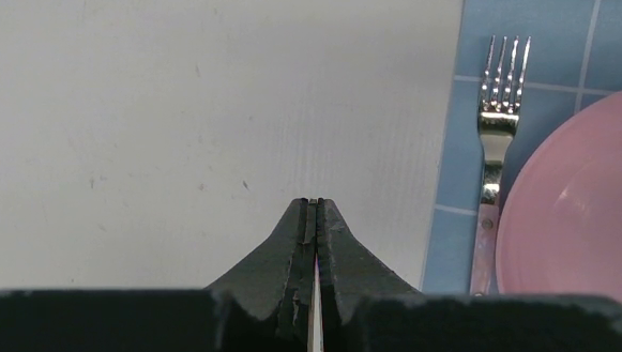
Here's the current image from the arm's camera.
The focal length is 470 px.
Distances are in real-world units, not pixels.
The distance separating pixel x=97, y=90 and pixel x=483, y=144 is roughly 29 cm.
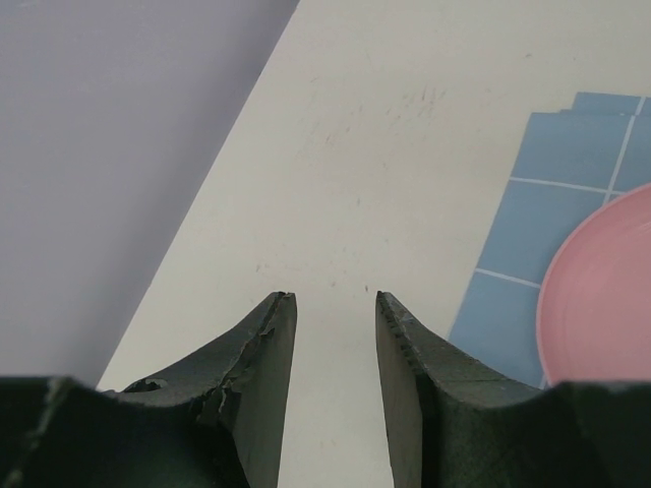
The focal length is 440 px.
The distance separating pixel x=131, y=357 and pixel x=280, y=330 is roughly 50 cm.
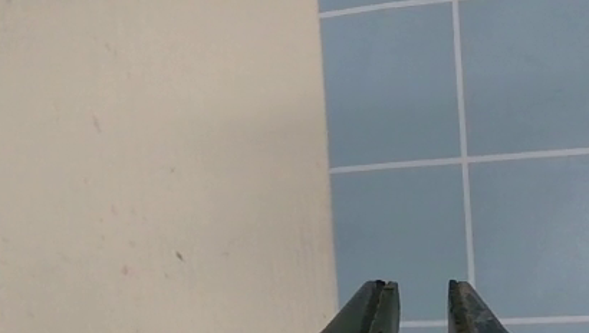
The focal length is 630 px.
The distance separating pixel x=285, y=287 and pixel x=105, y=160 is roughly 13 cm.
